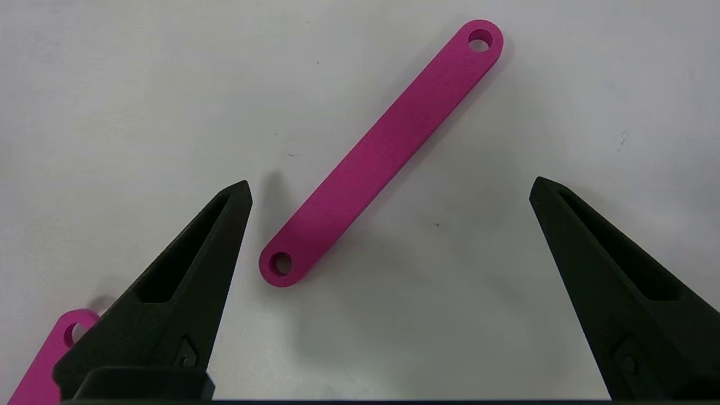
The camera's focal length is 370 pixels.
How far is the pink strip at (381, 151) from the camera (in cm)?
13.8
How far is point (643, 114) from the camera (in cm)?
13.6
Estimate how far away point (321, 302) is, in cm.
13.8
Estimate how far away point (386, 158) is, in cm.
13.5
